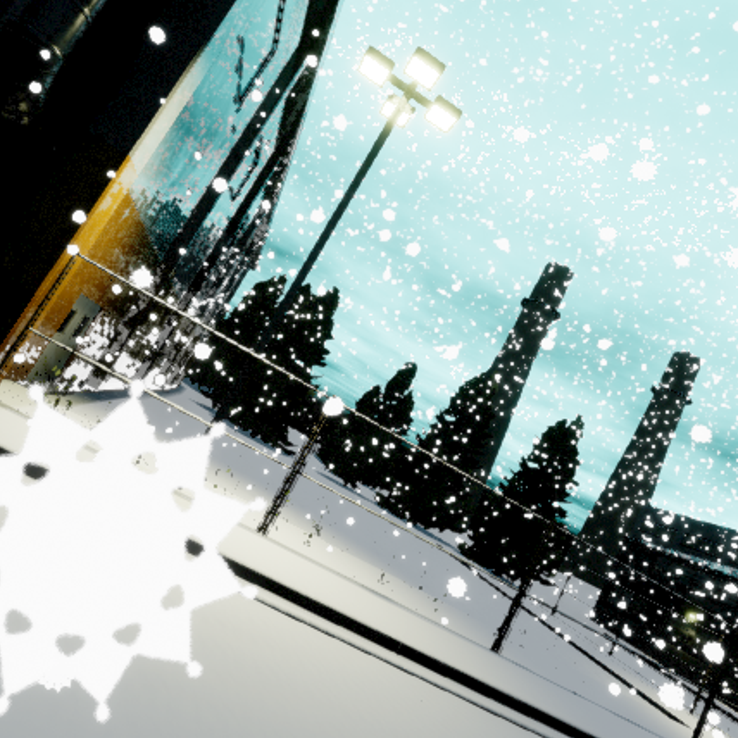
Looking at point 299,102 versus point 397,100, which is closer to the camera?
point 397,100

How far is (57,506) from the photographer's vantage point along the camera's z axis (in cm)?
33

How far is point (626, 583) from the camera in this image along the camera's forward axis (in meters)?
47.5

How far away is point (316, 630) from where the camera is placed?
315 inches

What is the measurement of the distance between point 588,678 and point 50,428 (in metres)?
18.4

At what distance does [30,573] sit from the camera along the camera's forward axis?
0.33 metres

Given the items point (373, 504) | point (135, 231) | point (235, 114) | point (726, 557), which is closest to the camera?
point (135, 231)

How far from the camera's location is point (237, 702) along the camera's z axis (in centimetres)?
496

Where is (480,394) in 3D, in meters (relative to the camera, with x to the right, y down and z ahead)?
(8.89, 1.92, 44.74)

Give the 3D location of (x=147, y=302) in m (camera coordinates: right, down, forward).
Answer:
(-7.89, -2.39, 19.35)

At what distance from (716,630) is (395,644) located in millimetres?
40697

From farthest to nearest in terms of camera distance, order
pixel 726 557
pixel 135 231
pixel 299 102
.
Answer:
pixel 726 557 → pixel 299 102 → pixel 135 231

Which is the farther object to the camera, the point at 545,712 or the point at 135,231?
the point at 135,231

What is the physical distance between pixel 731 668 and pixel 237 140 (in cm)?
4325

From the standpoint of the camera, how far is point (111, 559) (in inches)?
13.4

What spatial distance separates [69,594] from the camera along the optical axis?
0.33m

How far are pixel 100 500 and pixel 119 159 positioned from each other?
11.3m

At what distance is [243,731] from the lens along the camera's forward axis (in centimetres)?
457

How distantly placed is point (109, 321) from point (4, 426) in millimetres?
9832

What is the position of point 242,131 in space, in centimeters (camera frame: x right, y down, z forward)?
(-475, -888, 2028)

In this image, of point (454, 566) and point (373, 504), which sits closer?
point (454, 566)

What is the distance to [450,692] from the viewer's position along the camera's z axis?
28.0ft

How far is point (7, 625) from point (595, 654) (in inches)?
926
